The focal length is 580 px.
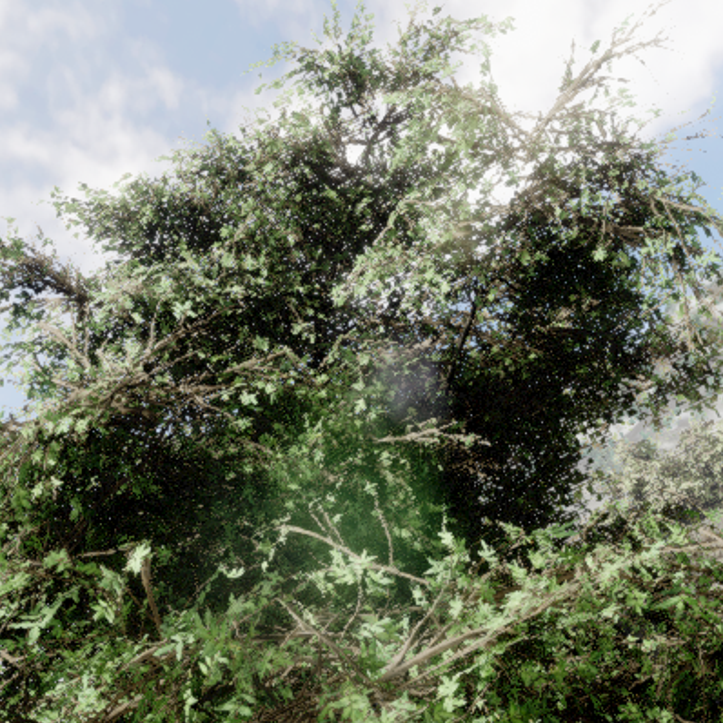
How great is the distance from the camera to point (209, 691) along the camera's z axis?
1.67 metres

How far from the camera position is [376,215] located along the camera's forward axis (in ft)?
19.9

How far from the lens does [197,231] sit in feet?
24.1

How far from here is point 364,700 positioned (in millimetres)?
1359

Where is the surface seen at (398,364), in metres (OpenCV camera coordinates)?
(0.34, -0.01, 4.94)

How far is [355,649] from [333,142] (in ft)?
14.4

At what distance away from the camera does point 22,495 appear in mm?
2634

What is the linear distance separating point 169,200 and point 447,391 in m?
3.70

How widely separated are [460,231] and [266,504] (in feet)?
7.69

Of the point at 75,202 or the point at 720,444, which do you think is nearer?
the point at 75,202

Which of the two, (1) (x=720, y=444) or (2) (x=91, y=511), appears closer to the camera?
(2) (x=91, y=511)

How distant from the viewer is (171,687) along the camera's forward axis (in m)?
1.37

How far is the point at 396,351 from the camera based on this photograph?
503 cm

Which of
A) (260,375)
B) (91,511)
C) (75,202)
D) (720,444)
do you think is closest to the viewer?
(91,511)

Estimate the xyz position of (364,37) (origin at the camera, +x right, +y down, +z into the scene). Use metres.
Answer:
(0.03, -2.91, 4.92)

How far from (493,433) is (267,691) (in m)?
4.37

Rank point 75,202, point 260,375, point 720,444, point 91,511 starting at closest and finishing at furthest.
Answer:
point 91,511 → point 260,375 → point 75,202 → point 720,444

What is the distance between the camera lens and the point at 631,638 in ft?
14.8

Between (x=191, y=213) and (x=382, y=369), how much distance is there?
306cm

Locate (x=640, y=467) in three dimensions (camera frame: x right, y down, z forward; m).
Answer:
(12.59, 4.63, 25.38)

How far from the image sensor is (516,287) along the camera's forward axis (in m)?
4.91

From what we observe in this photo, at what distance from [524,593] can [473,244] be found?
2973 mm

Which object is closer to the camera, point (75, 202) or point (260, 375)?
point (260, 375)
